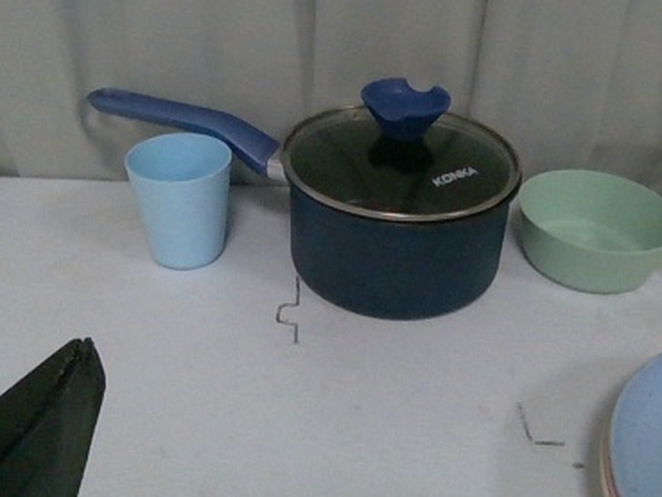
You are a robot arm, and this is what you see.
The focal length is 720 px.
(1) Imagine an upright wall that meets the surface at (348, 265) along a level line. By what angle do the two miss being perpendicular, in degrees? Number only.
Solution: 84
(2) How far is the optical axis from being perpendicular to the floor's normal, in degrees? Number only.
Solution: 35
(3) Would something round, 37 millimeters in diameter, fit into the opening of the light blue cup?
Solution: yes
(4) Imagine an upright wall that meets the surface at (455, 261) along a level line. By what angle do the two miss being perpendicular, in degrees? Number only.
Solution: 85
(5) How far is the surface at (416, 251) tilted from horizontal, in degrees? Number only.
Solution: 83
